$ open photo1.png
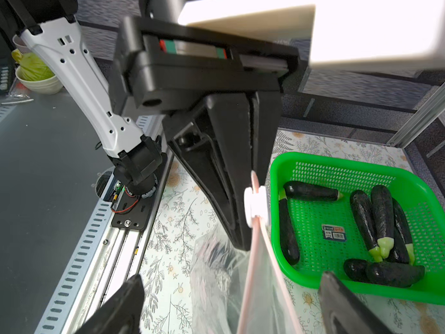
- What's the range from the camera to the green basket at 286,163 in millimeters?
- 497 millimeters or so.
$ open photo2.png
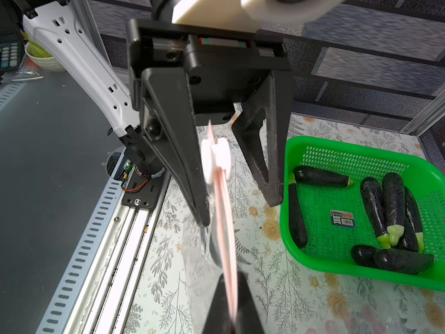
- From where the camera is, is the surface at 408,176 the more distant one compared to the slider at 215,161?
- yes
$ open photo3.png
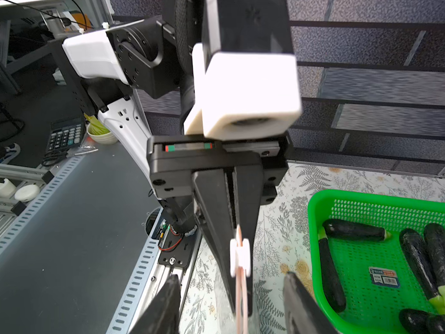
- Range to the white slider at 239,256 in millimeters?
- Close to 125 millimeters.
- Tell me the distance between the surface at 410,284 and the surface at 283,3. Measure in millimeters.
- It comes to 593 millimeters.
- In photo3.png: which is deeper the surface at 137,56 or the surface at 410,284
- The surface at 410,284, by depth.
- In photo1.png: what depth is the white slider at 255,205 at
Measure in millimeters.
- Around 110 millimeters.
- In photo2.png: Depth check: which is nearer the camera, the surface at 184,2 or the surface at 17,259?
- The surface at 184,2 is nearer.
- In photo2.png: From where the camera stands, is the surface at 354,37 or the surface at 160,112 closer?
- The surface at 160,112.
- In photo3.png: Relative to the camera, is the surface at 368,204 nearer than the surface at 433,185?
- yes
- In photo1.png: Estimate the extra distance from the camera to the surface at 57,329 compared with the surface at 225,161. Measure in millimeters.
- The surface at 57,329 is farther by 269 millimeters.
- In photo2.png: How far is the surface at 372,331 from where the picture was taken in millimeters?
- 397 millimeters or so.
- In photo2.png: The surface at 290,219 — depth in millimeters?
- It's roughly 449 millimeters from the lens.
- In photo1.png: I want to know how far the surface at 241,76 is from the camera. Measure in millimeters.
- I'd estimate 99 millimeters.
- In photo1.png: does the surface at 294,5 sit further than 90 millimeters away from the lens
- no
